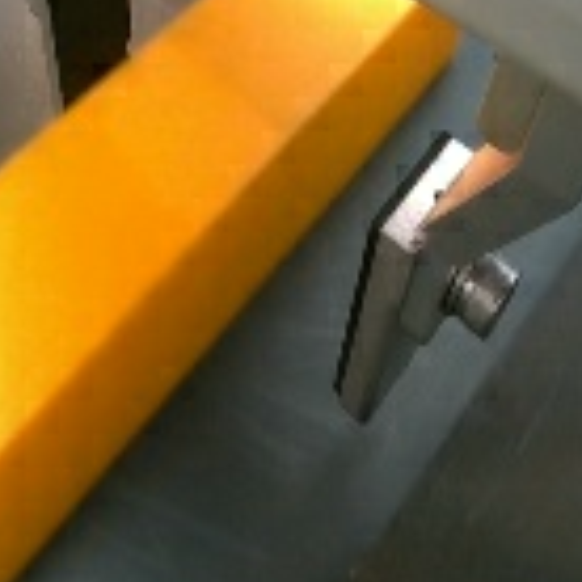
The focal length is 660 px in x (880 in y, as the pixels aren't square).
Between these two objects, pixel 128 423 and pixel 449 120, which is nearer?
pixel 128 423

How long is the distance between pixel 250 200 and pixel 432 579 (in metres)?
0.064

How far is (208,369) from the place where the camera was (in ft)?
0.506

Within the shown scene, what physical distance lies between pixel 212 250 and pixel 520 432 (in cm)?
6.6

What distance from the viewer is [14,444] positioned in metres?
0.100

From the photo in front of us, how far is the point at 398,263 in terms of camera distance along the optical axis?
0.108 meters

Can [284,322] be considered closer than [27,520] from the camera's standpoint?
No

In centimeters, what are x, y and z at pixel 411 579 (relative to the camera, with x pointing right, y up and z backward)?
(2.1, -3.9, -12.0)

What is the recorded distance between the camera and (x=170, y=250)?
12.2cm

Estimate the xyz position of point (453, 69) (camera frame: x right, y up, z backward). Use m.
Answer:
(0.049, 0.051, -0.220)

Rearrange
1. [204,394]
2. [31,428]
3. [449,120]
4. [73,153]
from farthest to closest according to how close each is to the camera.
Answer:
[449,120]
[204,394]
[73,153]
[31,428]

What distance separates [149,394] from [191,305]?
0.054 ft

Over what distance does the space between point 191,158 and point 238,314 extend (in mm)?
38

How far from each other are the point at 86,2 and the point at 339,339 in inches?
3.28

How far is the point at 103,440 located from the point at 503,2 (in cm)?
9.4

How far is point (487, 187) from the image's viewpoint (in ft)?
0.309

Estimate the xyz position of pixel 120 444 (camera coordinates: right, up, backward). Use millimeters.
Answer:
(-35, -24, -132)

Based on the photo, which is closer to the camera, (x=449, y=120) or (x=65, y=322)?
(x=65, y=322)

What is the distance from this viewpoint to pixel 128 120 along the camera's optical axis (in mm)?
136

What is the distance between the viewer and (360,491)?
0.147 meters

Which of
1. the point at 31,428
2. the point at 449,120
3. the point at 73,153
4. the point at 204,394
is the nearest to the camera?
the point at 31,428

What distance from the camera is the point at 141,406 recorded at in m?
0.132

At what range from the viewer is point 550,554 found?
0.111 m
